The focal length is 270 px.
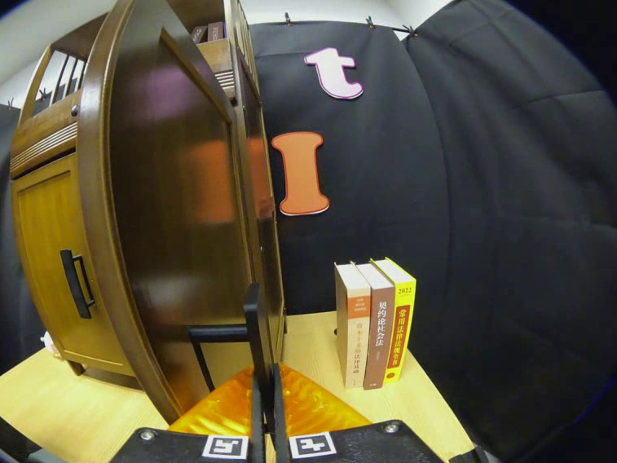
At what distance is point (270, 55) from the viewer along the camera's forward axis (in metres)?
0.802

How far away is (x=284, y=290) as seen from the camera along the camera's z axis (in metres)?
0.924

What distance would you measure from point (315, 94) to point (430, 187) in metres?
0.580

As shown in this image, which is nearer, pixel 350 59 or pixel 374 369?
pixel 374 369

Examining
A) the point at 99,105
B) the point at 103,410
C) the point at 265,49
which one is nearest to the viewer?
the point at 99,105

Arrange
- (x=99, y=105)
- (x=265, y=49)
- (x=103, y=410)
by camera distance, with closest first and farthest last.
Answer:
(x=99, y=105), (x=103, y=410), (x=265, y=49)

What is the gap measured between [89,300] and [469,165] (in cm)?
119.6

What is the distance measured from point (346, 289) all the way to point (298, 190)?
53.1 cm

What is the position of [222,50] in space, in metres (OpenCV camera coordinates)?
(-0.114, -0.328, 0.297)

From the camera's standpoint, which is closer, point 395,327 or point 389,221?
point 395,327

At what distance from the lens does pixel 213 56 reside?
296 millimetres

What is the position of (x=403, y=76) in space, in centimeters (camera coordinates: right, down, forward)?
(44.4, -74.3, 86.8)

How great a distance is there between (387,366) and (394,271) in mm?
225

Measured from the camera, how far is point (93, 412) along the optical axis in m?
0.289

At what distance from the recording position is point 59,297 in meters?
0.344

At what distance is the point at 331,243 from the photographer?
36.33 inches

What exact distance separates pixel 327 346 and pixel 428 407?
36.3cm

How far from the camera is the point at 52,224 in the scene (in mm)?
303

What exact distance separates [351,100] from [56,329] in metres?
1.255

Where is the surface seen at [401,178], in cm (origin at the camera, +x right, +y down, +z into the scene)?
(35.1, -22.3, 90.9)

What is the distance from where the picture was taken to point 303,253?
0.919 metres

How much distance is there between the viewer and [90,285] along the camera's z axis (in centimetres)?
34.6

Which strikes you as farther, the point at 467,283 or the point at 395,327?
the point at 467,283
